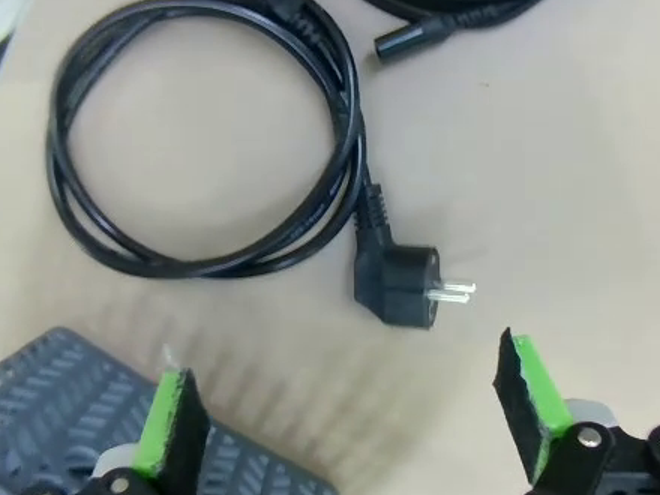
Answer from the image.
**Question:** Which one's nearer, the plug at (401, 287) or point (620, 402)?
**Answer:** The plug at (401, 287) is nearer the lens.

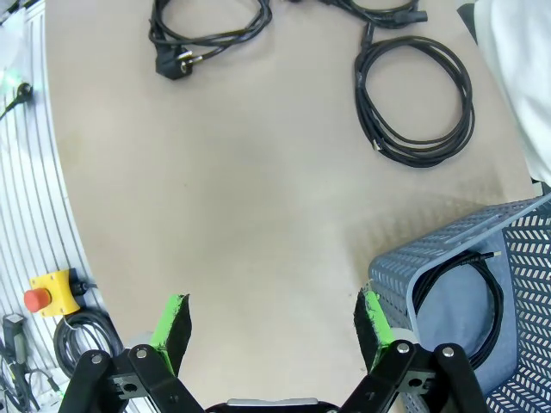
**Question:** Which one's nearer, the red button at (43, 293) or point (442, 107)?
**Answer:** Point (442, 107) is nearer the lens.

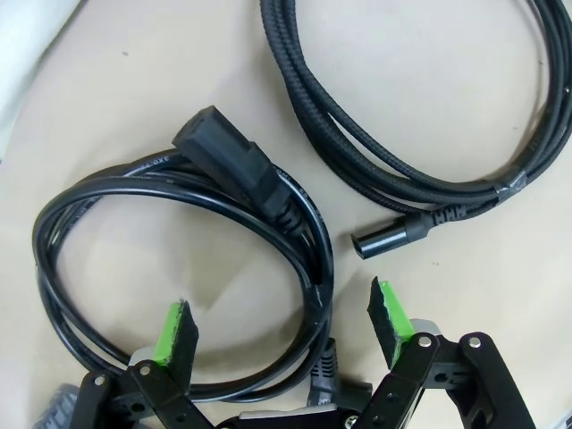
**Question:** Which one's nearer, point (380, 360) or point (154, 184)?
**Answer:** Point (154, 184) is nearer the lens.

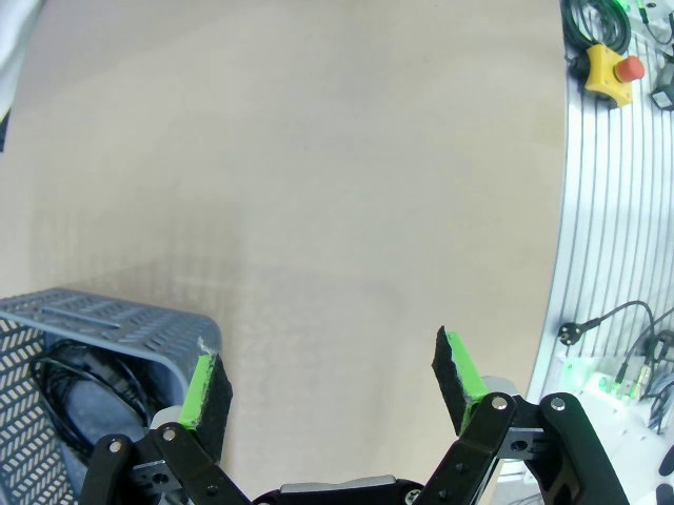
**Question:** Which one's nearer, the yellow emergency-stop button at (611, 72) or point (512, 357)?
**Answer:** Point (512, 357) is nearer the lens.

